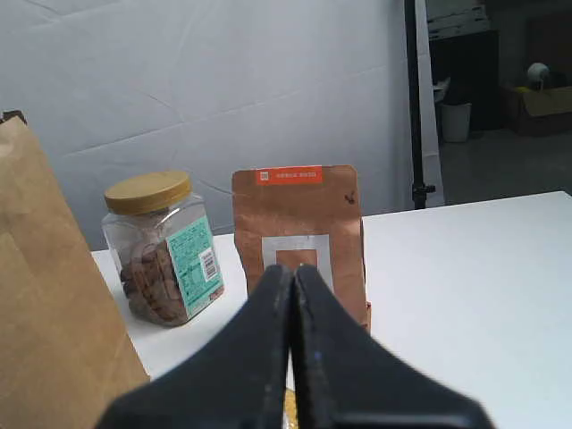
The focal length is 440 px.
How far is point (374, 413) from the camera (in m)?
0.052
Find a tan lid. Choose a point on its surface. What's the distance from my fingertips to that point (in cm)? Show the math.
Where the fingertips would meet: at (291, 320), depth ~ 12.0 cm
Tan lid: at (148, 192), depth ~ 48.7 cm
Forward = object depth - fingertip depth = 48.7 - 12.0 = 36.7 cm
Right of the fingertips ~ -15.2 cm
Down from the fingertips ~ -3.8 cm
Straight-line distance = sqrt(forward**2 + right**2 + down**2) = sqrt(36.7**2 + (-15.2)**2 + (-3.8)**2) = 39.9 cm
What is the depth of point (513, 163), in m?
3.078
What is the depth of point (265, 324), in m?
0.084
